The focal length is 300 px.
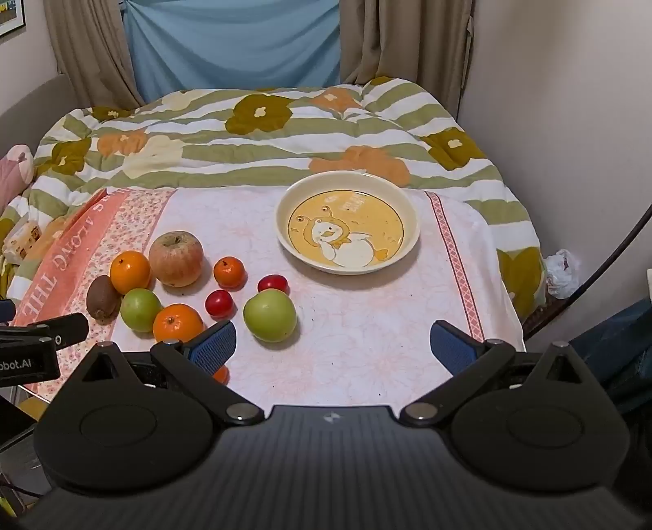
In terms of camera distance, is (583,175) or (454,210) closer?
(454,210)

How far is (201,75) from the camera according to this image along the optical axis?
4.231 feet

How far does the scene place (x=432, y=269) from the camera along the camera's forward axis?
1.258 ft

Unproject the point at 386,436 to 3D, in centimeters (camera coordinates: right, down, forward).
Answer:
(1.1, 3.2, 5.0)

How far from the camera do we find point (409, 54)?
1.075m

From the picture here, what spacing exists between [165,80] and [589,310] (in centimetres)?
210.5

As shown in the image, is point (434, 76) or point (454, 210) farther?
point (434, 76)

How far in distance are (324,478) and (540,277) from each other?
0.794 m

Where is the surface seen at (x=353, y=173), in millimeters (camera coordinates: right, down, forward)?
(43, -143, 459)

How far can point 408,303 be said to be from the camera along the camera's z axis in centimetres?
35.2

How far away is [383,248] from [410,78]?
119.4cm

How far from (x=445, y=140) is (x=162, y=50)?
58.17 inches

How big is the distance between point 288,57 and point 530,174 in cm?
125.0

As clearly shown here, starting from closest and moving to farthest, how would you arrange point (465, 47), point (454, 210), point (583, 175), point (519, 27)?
point (454, 210) → point (583, 175) → point (519, 27) → point (465, 47)

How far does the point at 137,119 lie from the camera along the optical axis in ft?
3.540

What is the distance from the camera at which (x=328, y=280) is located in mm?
372

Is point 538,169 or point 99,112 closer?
point 538,169

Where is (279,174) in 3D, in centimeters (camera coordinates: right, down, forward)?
(-12.7, -24.3, 79.1)

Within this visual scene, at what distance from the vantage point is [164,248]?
0.321 meters

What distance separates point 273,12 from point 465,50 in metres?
0.944

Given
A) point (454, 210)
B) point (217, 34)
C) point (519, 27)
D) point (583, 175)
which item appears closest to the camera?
point (454, 210)

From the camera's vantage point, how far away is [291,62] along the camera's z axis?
4.267 ft

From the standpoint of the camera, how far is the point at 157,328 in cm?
28.6
